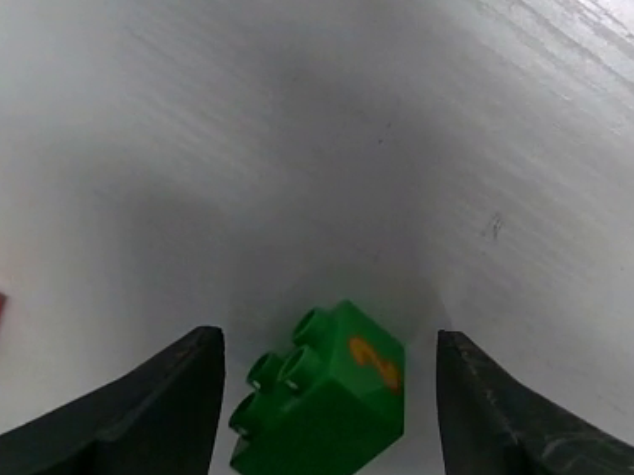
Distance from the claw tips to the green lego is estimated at 25 mm.
